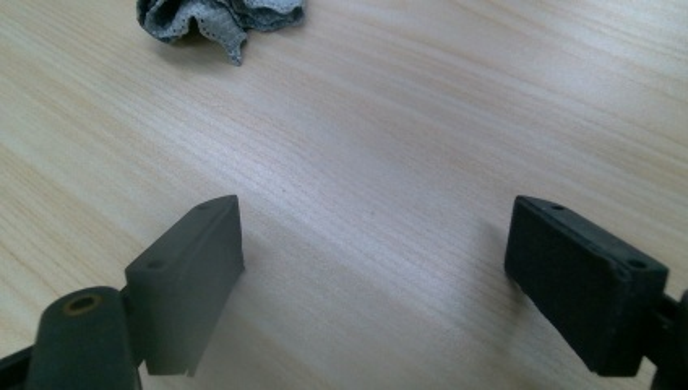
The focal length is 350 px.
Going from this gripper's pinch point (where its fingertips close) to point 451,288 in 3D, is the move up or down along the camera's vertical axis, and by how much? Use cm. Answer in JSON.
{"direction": "down", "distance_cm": 2.0}

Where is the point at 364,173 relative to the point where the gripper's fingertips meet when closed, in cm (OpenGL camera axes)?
(-0.2, 1.4, -0.3)

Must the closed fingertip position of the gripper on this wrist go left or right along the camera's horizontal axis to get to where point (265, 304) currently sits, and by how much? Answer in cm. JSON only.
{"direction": "left", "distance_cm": 3.1}

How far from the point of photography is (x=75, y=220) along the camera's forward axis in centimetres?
10.9

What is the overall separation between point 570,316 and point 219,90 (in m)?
0.124

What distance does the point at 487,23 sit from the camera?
141mm

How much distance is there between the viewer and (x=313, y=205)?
0.111 metres

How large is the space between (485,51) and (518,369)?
11.0 centimetres

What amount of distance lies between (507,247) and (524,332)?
0.91 inches

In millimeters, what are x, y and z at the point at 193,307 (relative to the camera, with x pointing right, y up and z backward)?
(-28, -21, -65)

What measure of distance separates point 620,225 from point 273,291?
0.350 ft

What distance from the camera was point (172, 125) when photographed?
4.83 inches

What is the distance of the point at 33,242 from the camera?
107mm

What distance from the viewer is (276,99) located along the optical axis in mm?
127

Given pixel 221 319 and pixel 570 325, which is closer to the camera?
pixel 570 325

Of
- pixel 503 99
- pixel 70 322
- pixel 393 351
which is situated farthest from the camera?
pixel 503 99

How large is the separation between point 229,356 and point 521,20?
160 millimetres

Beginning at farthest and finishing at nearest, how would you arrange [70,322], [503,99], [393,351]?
[503,99] > [393,351] > [70,322]

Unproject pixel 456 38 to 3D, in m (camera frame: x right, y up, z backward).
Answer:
(0.044, 0.061, -0.138)

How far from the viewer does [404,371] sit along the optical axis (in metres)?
0.093

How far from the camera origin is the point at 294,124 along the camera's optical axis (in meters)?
0.123

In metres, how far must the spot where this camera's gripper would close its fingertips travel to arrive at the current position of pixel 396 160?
0.020

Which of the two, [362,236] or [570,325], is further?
[362,236]

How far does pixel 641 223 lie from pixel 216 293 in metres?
0.123

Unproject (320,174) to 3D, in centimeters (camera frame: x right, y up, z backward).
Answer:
(-0.7, 0.6, -11.5)

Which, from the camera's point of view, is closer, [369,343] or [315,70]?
[369,343]

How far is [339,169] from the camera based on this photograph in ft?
0.379
